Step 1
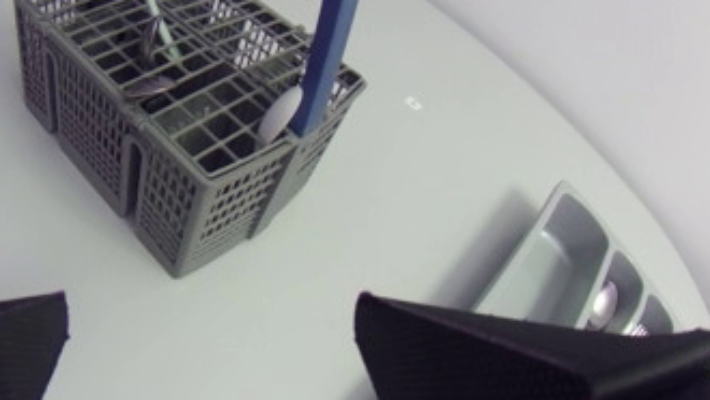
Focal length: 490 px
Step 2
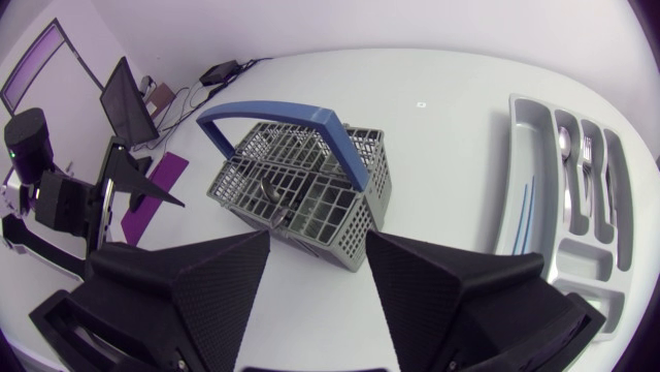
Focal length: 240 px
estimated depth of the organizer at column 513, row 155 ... 23.8 centimetres
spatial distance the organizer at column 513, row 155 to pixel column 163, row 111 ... 166.4 centimetres
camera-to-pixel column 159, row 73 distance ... 163.1 centimetres
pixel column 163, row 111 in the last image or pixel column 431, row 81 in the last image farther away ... pixel column 163, row 111 in the last image
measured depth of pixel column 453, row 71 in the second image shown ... 45.7 centimetres
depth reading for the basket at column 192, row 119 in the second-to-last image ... 24.6 centimetres
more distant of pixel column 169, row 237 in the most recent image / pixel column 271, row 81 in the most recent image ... pixel column 271, row 81 in the most recent image
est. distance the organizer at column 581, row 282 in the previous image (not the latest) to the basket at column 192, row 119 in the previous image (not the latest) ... 39.1 centimetres
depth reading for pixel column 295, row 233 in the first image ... 37.9 centimetres
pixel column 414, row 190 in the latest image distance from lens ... 33.2 centimetres
